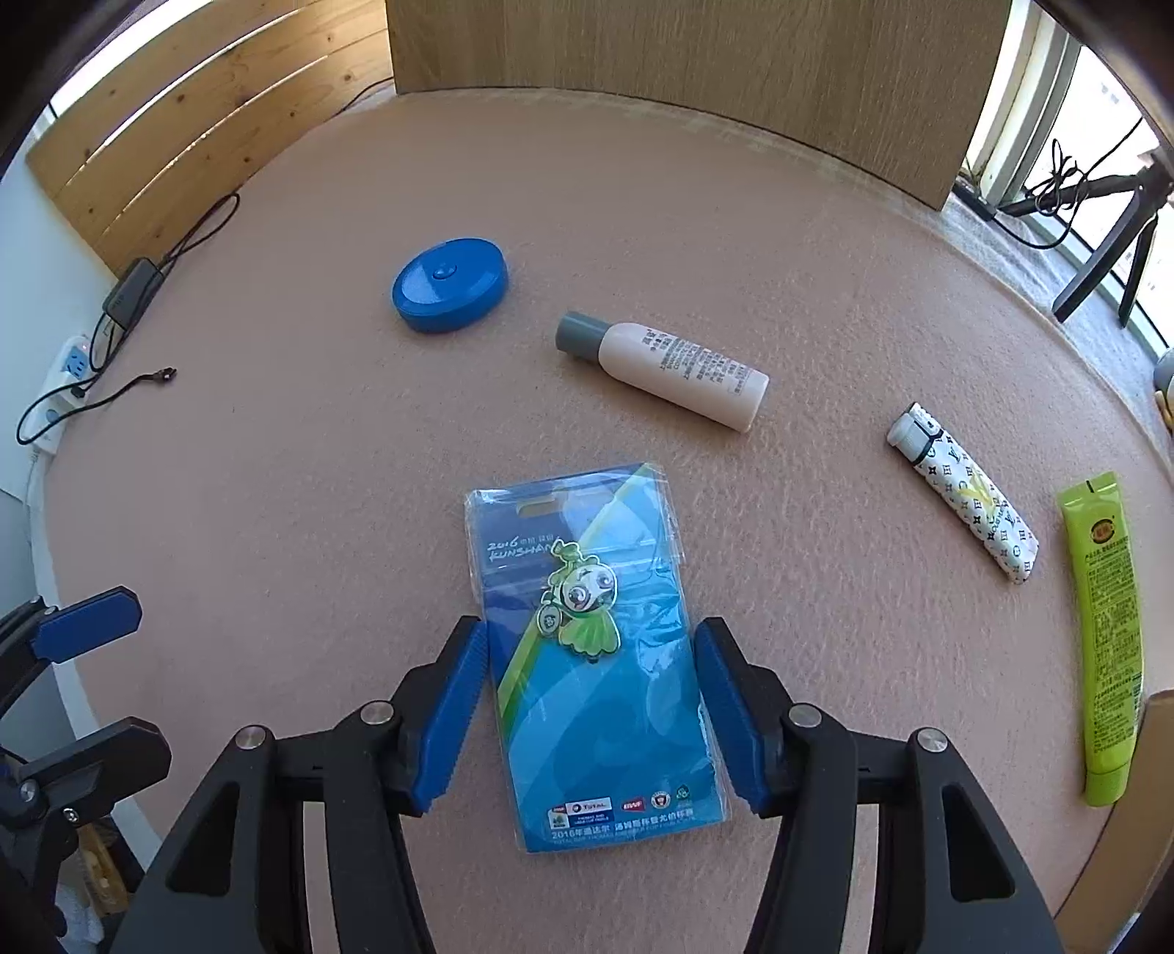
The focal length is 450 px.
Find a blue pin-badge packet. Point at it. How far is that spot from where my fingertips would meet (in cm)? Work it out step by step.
Where the fingertips would meet: at (593, 634), depth ≈ 12.9 cm
Blue pin-badge packet: at (601, 713), depth ≈ 10.8 cm
Forward = object depth - fingertip depth = 10.8 - 12.9 = -2.1 cm
Right of the fingertips ≈ 0.2 cm
Down from the fingertips ≈ 1.6 cm
Straight-line distance = √(forward² + right² + down²) = √((-2.1)² + 0.2² + 1.6²) = 2.6 cm
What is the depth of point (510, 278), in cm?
17.6
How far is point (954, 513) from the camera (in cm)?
12.8
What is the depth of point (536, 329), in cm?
16.5
